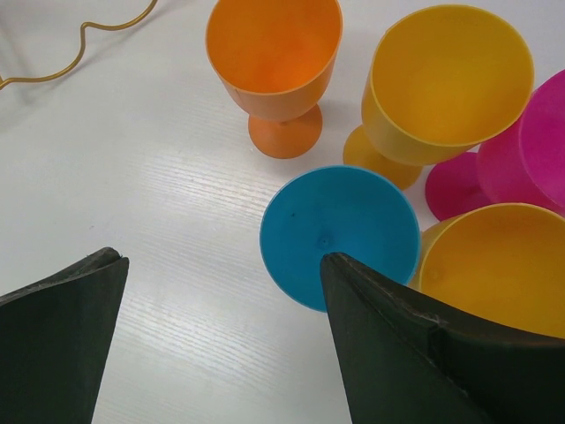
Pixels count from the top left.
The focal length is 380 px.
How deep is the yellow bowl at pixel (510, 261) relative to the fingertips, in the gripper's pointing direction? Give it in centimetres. 3.8 cm
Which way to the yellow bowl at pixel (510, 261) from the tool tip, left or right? right
